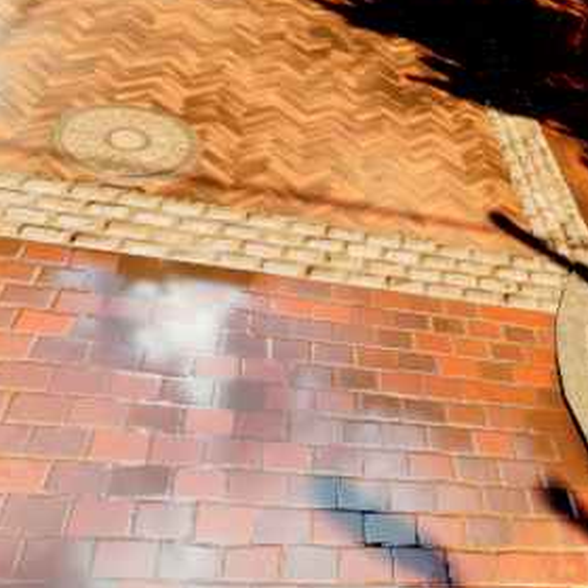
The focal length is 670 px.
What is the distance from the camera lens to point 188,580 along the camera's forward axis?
124 inches

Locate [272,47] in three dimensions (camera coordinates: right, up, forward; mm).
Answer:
(-200, 2567, 6903)

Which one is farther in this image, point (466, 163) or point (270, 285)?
point (466, 163)

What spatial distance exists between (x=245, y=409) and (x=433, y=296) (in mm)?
1580

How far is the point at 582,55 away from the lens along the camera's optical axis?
8747mm

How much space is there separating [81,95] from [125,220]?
1549mm

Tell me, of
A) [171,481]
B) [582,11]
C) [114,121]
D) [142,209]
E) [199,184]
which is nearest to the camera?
[171,481]

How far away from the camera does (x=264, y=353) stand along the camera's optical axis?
13.3 ft

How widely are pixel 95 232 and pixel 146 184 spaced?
0.61 m

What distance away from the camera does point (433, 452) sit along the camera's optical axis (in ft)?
12.3

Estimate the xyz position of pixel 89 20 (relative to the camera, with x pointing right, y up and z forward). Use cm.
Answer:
(-185, 258, 652)

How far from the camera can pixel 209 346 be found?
4037 millimetres

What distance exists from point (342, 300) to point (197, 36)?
3.66 metres

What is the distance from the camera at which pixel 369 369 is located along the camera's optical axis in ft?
13.4

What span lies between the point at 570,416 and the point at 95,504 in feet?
8.68

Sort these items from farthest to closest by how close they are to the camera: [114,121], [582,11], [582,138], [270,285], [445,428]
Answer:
1. [582,11]
2. [582,138]
3. [114,121]
4. [270,285]
5. [445,428]

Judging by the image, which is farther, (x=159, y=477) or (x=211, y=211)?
(x=211, y=211)

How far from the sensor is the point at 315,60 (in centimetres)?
689

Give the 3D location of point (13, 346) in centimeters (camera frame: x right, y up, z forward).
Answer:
(-137, -23, 385)

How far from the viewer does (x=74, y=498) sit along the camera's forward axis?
3346 millimetres

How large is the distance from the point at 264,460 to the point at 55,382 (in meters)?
1.10

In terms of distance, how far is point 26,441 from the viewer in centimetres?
350

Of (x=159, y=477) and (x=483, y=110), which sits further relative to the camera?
(x=483, y=110)
